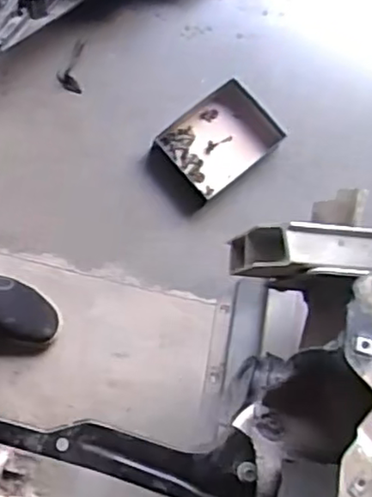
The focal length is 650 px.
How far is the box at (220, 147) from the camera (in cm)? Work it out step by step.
Endpoints: (178, 171), (261, 104)
Real size: about 22.9 cm
Apparent size = sqrt((261 - 178)^2 + (171 - 104)^2) = 107 px
Distance = focal length * real size / apparent size = 650 * 22.9 / 107 = 139.1 cm
